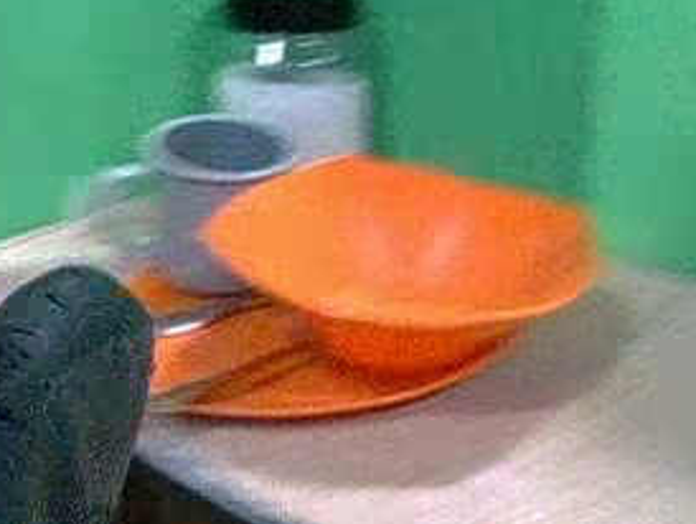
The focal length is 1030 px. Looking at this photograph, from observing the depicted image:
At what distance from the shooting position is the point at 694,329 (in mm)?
530

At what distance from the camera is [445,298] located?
0.52 metres

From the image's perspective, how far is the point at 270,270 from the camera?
19.70 inches

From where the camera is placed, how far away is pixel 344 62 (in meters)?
0.70

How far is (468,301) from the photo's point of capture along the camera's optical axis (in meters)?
0.51

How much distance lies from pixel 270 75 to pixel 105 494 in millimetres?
620

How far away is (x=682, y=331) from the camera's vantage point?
1.731 ft

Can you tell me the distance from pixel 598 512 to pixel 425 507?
6.7cm

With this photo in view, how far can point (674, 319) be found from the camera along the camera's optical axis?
543 millimetres

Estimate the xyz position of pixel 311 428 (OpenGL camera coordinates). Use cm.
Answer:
(-1.6, -7.4, -45.9)

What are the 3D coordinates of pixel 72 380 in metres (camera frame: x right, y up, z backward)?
(-0.021, -0.009, -0.082)

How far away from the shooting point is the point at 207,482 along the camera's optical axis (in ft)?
1.40

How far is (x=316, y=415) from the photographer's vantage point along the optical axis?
46.7 cm

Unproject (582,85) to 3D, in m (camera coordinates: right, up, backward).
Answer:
(0.143, 0.107, -0.614)

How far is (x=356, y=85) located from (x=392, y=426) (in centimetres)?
31.5
